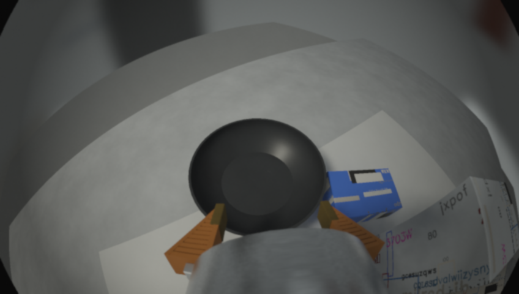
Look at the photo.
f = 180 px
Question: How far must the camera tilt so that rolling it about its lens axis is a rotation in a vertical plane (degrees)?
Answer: 51

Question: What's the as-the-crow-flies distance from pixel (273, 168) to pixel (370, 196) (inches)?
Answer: 4.4

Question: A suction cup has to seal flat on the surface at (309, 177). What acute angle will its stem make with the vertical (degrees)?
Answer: 45

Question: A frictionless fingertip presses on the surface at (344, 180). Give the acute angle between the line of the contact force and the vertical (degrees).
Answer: 0

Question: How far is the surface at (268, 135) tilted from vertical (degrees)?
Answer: 44

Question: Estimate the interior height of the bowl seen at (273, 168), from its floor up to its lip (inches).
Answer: 1.2

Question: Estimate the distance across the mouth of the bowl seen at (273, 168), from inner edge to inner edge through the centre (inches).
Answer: 5.1

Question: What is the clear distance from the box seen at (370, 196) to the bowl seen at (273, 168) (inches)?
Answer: 0.3

